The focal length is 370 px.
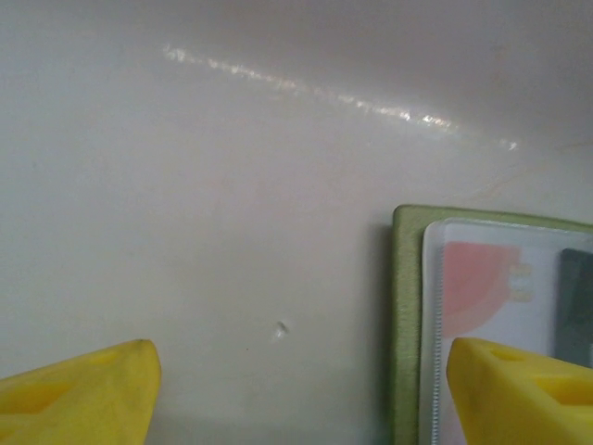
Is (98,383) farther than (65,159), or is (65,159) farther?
(65,159)

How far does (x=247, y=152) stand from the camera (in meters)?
0.118

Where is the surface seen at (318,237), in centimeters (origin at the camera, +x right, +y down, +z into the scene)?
(0.7, 0.5, 11.9)

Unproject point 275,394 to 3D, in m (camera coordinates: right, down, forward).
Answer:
(-0.007, 0.053, 0.111)

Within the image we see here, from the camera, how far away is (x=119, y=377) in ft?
0.248

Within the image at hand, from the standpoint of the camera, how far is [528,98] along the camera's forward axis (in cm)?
13.7

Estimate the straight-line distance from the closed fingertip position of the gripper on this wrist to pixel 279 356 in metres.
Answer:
0.021

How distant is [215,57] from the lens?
120 mm

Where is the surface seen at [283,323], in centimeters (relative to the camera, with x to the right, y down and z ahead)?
(-0.4, 3.2, 11.4)

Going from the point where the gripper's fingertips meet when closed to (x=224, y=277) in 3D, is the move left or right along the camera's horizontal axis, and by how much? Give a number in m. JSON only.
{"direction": "left", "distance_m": 0.024}

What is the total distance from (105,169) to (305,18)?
0.084m

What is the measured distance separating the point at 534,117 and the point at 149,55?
139 millimetres

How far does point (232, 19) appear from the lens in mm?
122

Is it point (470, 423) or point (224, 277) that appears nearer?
point (470, 423)

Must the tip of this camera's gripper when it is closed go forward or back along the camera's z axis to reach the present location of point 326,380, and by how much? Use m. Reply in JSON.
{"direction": "forward", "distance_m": 0.020}

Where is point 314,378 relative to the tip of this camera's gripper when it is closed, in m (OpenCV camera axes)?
(0.004, 0.014, 0.020)

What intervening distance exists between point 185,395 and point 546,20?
188 mm

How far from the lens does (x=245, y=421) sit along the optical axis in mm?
109

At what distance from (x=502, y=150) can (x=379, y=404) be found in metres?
0.099

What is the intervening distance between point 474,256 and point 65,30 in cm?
14.8

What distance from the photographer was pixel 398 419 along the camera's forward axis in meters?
0.104

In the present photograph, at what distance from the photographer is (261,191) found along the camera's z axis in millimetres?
118

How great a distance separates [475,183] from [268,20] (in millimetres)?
92

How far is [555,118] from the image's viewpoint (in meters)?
0.138
